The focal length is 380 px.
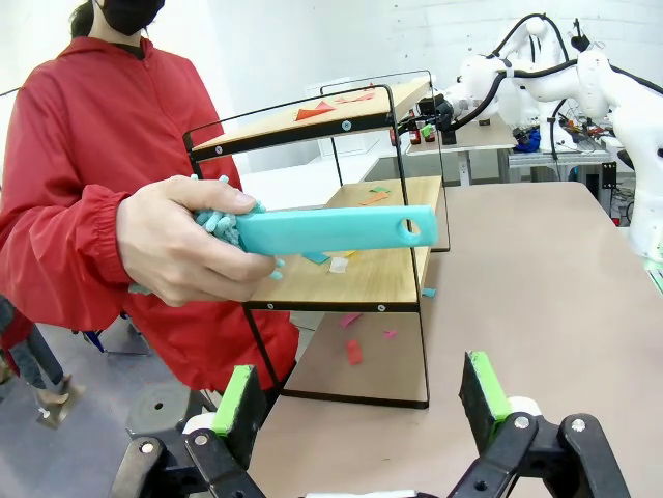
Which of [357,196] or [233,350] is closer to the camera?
[233,350]

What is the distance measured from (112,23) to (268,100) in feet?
7.156

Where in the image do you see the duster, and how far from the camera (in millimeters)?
[332,228], 233 millimeters

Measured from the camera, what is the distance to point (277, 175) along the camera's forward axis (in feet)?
5.553

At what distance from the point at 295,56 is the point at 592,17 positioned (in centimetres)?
270.4

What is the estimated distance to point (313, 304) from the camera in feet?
1.293

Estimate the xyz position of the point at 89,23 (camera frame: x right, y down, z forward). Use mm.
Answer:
(-411, -385, 438)

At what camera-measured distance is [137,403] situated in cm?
116.6

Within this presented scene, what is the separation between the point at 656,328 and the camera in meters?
0.408

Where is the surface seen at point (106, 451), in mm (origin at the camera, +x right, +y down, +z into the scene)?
(-1120, 946, 1400)

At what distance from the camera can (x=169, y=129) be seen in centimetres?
48.1

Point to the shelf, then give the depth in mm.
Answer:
[352, 280], 413 mm

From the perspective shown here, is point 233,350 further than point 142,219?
Yes

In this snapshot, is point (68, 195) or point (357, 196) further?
point (357, 196)

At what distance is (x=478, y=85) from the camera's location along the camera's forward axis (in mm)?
918

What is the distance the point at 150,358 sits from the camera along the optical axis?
199.8 cm

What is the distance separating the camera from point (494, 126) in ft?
7.511

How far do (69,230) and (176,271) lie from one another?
10.9cm

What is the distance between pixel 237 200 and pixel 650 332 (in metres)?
0.572
